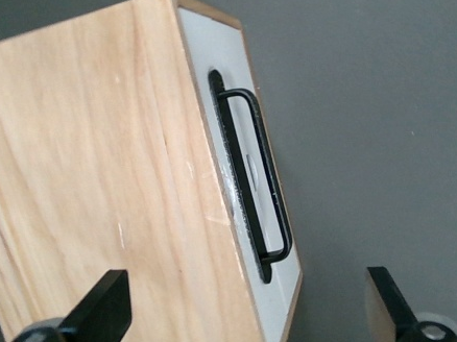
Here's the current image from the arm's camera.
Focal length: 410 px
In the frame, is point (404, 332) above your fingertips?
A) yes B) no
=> B
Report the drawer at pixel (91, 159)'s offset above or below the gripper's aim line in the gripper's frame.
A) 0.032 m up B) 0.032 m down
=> A
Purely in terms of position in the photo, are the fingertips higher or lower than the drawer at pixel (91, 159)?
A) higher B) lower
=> B
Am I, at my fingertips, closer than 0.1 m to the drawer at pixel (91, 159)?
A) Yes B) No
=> B
